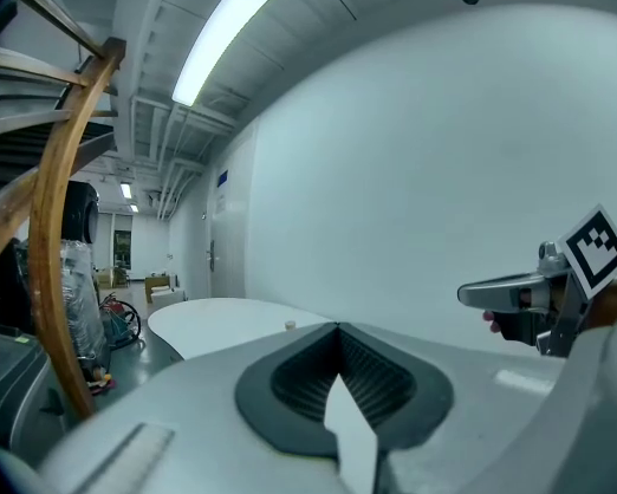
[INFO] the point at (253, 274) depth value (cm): 117.0
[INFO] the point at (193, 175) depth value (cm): 244.7
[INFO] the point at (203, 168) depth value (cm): 224.5
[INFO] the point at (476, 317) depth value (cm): 36.1
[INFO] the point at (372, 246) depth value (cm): 60.0
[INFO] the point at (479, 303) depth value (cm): 14.3
